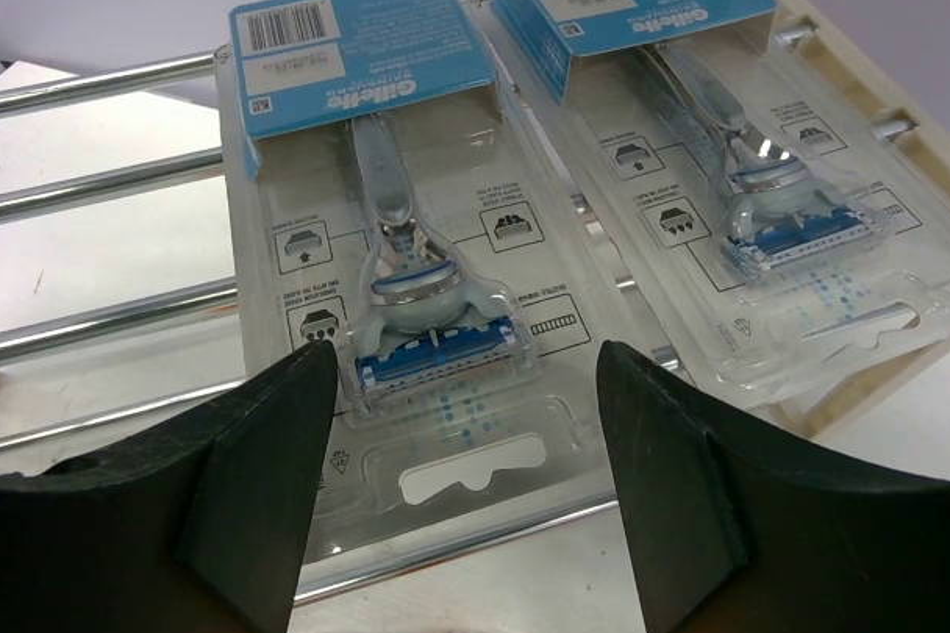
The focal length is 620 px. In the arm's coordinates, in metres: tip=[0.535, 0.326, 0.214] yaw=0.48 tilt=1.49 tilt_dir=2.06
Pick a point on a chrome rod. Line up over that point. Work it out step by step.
Chrome rod: at (72, 89)
Spot straight below the gripper: (456, 351)
Gap right in the picture: about -0.153 m
Gap up in the picture: about 0.124 m
Picture right, in the arm's axes = (cos(yaw), sin(yaw)) = (cos(0.48), sin(0.48)) = (0.887, 0.462)
Picture up, in the arm's axes = (-sin(yaw), cos(yaw)) = (-0.462, 0.887)
Move = gap right * picture right + gap up * picture up = -0.153 * (0.887, 0.462) + 0.124 * (-0.462, 0.887) = (-0.193, 0.039) m
New position = tip + move = (0.535, 0.326) + (-0.193, 0.039) = (0.342, 0.365) m
Distance to move = sqrt((-0.193)^2 + 0.039^2) = 0.197 m
Lined up to begin with (within 0.02 m)? 0.197 >= 0.02, so no
